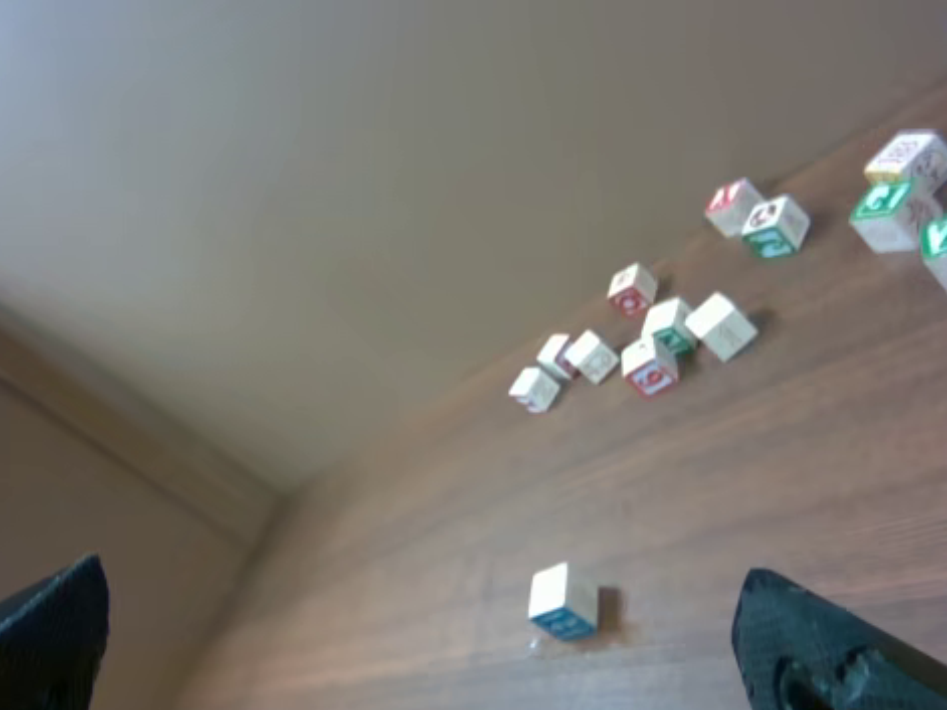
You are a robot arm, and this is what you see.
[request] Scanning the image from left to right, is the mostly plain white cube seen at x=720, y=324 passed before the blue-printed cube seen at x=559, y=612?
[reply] no
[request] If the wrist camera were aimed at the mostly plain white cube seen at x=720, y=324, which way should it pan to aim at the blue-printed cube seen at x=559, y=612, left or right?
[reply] left
